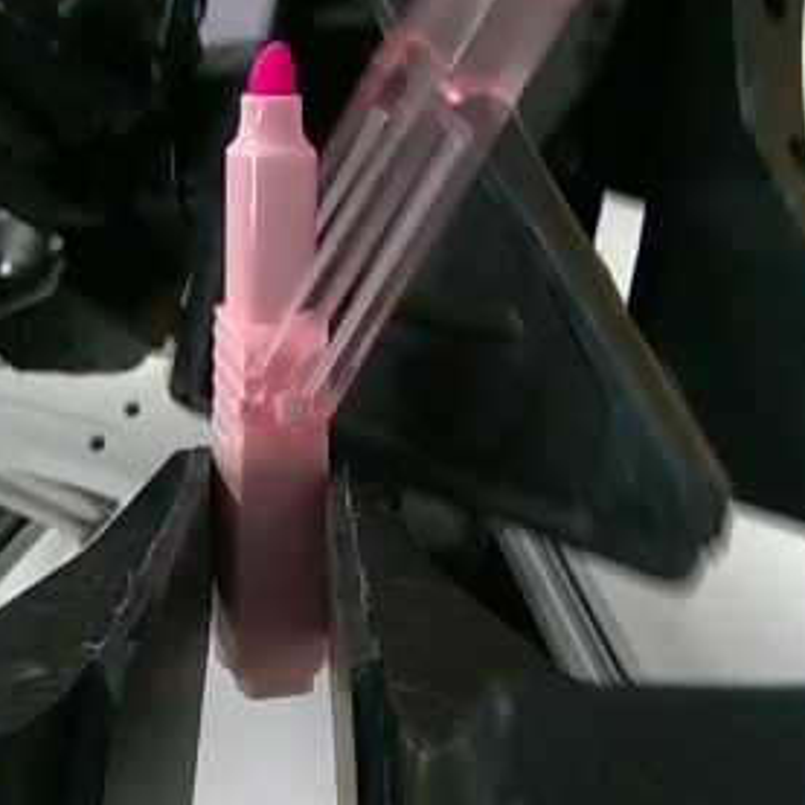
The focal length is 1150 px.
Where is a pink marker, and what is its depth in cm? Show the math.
Location: (274, 466)
Opposite edges: (270, 47), (270, 698)
Size in pixels = 698 − 47 = 651 px
Real size ≈ 7.9 cm
Distance = focal length × real size / size in pixels = 1150 × 7.9 / 651 = 14.0 cm
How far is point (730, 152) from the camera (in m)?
0.198
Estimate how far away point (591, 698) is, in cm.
3.7
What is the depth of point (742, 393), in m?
0.189
